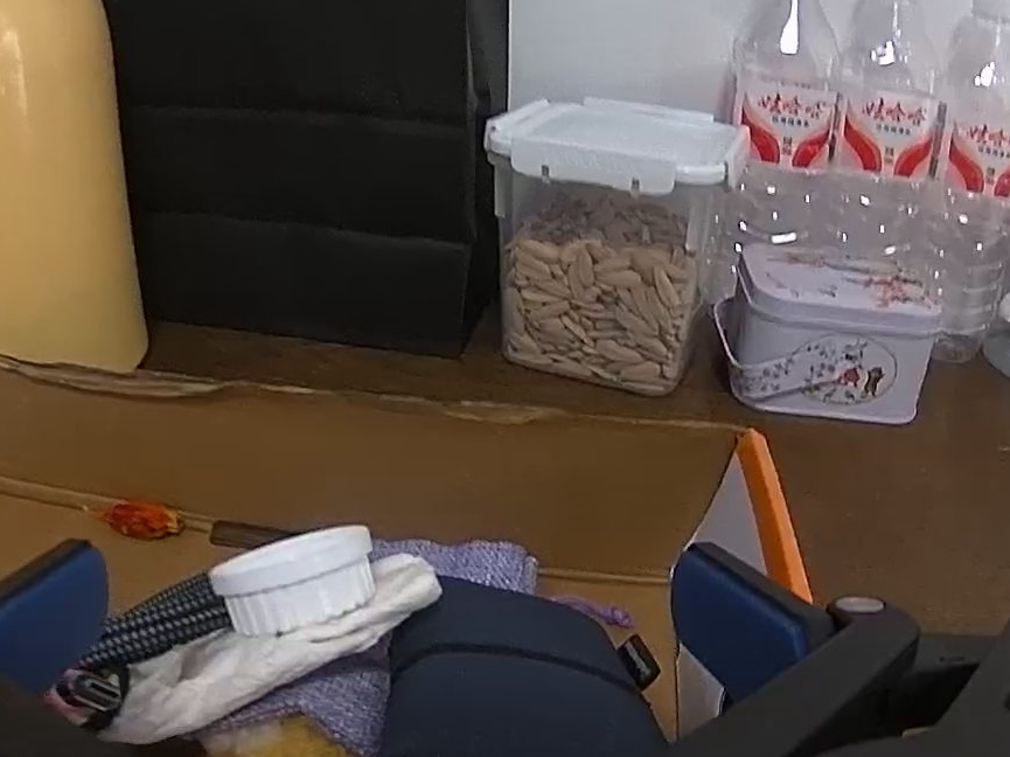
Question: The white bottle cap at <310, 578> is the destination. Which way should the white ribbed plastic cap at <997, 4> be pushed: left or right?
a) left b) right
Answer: a

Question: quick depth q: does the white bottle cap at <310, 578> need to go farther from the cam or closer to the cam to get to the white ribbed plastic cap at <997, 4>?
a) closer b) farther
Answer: b

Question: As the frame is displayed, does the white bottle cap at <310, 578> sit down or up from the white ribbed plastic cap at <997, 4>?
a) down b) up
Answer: a

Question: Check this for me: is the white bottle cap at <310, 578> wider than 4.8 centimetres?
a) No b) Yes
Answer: a

